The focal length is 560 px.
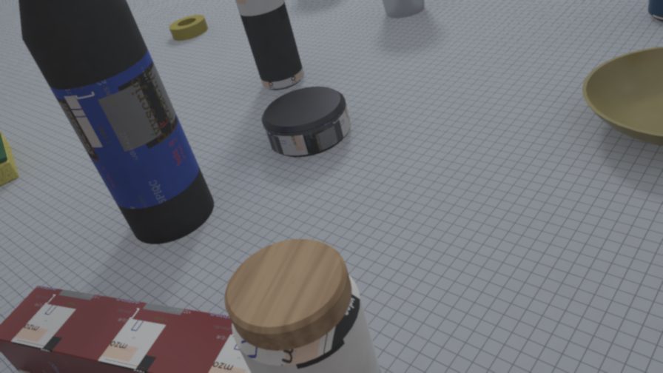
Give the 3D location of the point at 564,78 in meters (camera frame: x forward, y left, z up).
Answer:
(0.547, -0.229, 0.106)

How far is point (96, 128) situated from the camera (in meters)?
0.408

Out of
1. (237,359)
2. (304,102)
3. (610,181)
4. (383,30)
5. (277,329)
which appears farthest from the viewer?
(383,30)

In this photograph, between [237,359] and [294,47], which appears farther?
[294,47]

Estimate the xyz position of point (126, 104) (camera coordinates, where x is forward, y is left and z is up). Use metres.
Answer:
(0.405, 0.149, 0.059)

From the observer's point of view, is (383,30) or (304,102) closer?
(304,102)

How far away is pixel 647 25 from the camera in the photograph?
1.956ft

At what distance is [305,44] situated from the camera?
767 millimetres

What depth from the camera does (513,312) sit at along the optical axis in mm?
342

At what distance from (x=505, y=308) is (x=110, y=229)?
0.354 metres

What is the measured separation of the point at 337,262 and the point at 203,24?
0.746 m

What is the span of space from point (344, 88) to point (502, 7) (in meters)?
0.255

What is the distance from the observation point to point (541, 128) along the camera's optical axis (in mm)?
489

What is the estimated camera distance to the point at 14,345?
36.4 cm

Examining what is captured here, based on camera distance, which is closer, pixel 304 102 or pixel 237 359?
pixel 237 359

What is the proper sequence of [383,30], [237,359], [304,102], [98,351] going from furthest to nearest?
1. [383,30]
2. [304,102]
3. [98,351]
4. [237,359]

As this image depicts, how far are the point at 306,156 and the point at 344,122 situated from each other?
49 millimetres

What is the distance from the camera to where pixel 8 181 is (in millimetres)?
628

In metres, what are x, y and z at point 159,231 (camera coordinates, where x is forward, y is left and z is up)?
(0.467, 0.145, -0.038)

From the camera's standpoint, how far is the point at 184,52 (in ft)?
2.791

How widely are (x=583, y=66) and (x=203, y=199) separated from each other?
15.51 inches

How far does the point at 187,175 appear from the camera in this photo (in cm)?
46.2

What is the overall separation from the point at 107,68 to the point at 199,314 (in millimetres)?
183
